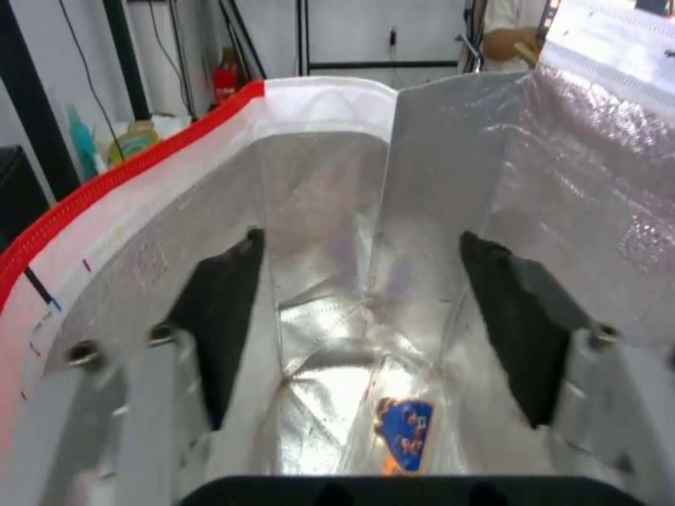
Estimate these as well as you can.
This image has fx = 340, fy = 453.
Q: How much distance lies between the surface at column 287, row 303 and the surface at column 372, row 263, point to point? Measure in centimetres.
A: 9 centimetres
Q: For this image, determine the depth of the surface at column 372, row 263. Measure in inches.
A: 13 inches
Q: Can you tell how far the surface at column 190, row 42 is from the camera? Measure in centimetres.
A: 186 centimetres
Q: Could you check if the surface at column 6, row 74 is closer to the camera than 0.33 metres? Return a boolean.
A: false
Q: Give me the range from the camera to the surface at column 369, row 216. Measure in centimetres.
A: 30 centimetres
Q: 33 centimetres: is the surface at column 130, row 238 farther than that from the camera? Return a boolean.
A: false
